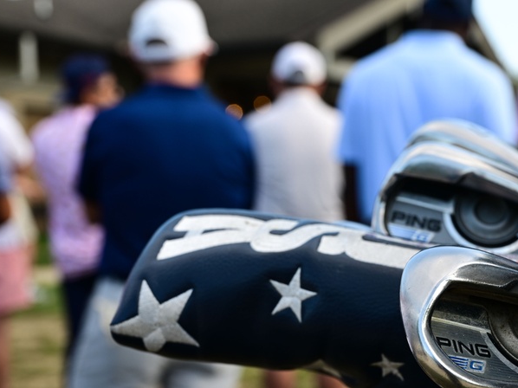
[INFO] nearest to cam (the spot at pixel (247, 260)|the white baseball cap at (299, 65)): the spot at pixel (247, 260)
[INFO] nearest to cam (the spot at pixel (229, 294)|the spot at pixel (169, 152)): the spot at pixel (229, 294)
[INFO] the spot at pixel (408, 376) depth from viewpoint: 107.6 cm
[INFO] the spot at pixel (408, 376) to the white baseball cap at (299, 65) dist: 318.7 cm
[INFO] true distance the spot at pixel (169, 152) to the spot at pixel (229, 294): 171.8 cm
